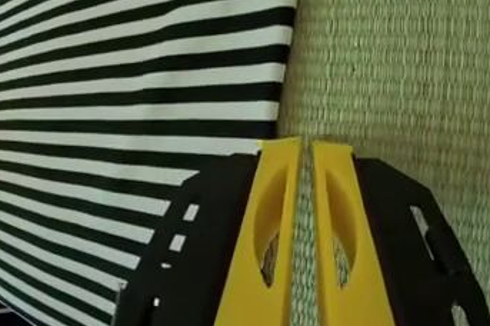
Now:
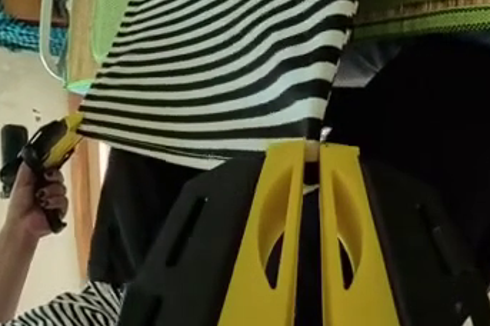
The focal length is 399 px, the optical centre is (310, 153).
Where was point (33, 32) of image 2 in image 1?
out of view
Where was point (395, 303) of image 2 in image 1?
on the gripper
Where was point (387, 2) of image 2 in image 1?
out of view
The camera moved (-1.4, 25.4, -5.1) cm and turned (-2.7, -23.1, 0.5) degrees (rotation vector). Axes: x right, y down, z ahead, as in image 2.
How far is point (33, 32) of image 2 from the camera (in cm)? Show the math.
Same point in image 1: out of view, so can't triangulate
Depth ≈ 217.0 cm
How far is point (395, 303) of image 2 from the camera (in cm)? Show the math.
Same point in image 1: it moves with the camera, so can't triangulate
Depth ≈ 7.4 cm
